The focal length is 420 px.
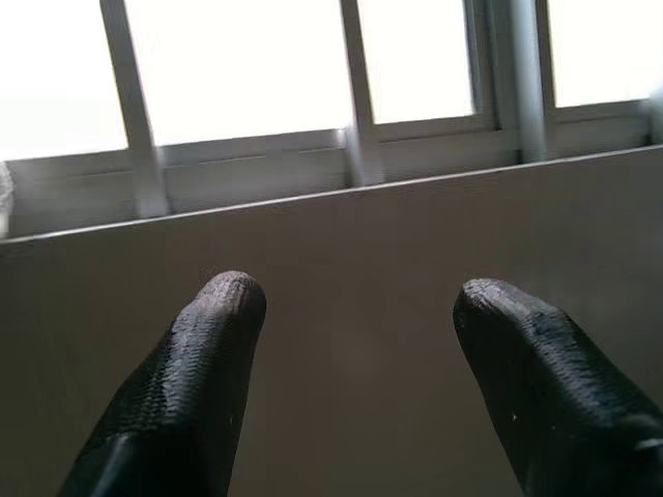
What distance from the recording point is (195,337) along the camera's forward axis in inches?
2.81

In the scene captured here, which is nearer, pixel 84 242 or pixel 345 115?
pixel 84 242

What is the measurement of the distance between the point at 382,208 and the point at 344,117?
110 millimetres

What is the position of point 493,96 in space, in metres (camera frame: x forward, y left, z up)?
(0.443, -0.167, 0.159)

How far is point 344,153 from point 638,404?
350 millimetres

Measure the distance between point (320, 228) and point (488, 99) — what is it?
26.4 cm

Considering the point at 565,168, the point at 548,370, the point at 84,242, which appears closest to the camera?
the point at 548,370

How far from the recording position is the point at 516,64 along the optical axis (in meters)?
0.436

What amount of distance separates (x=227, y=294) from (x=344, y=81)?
0.311m

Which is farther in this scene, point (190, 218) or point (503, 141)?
point (503, 141)

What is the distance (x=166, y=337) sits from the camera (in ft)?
0.239

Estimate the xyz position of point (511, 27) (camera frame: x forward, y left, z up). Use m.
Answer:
(0.434, -0.182, 0.227)

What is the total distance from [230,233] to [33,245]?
11.1 cm

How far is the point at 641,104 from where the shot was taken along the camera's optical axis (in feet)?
1.653

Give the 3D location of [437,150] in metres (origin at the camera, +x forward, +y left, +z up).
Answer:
(0.422, -0.103, 0.097)

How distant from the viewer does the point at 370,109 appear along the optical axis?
361 millimetres

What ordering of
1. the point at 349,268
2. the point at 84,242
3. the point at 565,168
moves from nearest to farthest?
the point at 84,242
the point at 349,268
the point at 565,168

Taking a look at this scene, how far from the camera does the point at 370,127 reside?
36.2 centimetres

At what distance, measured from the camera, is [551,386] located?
0.064 m

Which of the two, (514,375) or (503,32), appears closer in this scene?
(514,375)

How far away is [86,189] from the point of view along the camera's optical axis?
1.064 feet

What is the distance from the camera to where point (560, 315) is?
0.074 metres
